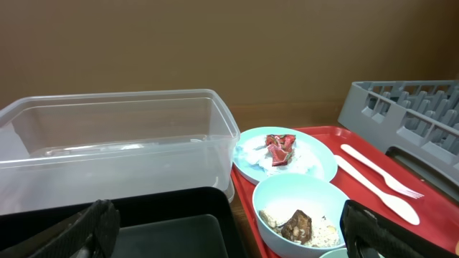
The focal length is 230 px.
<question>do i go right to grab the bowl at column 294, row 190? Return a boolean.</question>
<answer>True</answer>
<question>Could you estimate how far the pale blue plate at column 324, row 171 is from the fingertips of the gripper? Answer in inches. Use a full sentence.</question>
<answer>Distance from the claw tips to the pale blue plate at column 324, row 171 is estimated at 13.2 in.</answer>
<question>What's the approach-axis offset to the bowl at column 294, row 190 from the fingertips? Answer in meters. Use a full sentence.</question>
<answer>The forward offset of the bowl at column 294, row 190 from the gripper's fingertips along the gripper's axis is 0.178 m.</answer>
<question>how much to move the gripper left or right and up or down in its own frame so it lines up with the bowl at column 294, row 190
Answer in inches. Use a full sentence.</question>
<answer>To center the bowl at column 294, row 190 on the tool axis, the gripper moves 3.5 in right and 5.6 in down.</answer>
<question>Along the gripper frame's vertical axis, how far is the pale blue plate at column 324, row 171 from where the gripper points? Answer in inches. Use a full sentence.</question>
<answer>The up/down move of the end effector in its own frame that lines it up with the pale blue plate at column 324, row 171 is 6.3 in down.</answer>
